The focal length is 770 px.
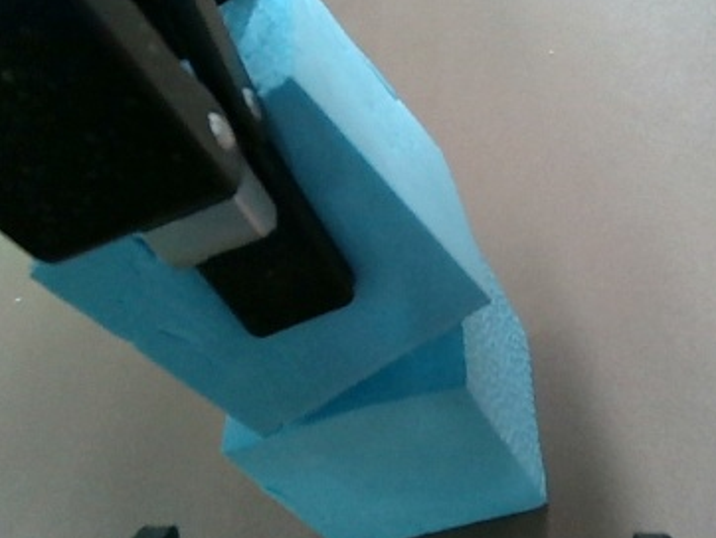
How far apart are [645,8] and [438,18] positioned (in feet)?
0.385

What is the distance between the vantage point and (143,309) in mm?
144

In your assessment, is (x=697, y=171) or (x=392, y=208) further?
(x=697, y=171)

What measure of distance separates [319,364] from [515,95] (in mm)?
209

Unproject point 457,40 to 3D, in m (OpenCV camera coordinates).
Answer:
(0.050, -0.115, 0.381)

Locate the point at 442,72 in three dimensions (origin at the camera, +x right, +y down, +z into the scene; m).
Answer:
(0.041, -0.095, 0.369)

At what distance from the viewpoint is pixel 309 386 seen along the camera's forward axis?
0.162 meters

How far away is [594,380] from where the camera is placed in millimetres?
218

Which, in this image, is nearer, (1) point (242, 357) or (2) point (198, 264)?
(2) point (198, 264)

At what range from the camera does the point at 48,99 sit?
0.315 ft

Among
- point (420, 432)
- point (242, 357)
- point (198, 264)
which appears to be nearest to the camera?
point (198, 264)

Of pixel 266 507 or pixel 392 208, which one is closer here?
pixel 392 208

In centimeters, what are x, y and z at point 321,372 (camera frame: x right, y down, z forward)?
(-0.7, 2.1, 16.0)

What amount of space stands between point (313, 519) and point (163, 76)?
0.141m

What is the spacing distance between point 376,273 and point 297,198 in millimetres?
24

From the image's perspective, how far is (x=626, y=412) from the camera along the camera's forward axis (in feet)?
0.679

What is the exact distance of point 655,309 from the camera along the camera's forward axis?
0.223 metres

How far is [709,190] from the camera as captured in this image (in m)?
0.243

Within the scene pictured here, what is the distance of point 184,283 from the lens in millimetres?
140

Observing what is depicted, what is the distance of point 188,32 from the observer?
0.370 feet

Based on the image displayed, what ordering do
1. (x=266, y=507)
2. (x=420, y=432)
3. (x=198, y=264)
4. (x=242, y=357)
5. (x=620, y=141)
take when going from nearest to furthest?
(x=198, y=264), (x=242, y=357), (x=420, y=432), (x=266, y=507), (x=620, y=141)

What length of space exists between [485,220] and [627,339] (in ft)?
0.268

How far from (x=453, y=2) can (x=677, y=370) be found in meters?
0.269
